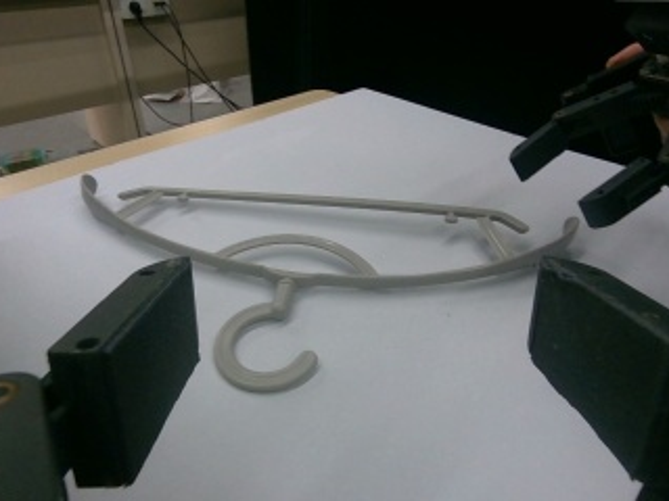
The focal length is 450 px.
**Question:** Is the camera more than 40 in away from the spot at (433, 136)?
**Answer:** no

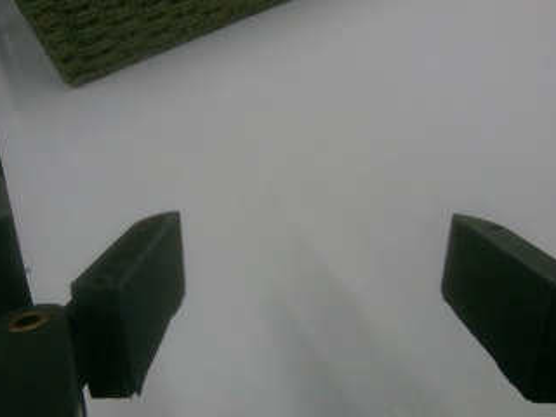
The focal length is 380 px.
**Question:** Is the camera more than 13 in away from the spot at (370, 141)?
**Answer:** no

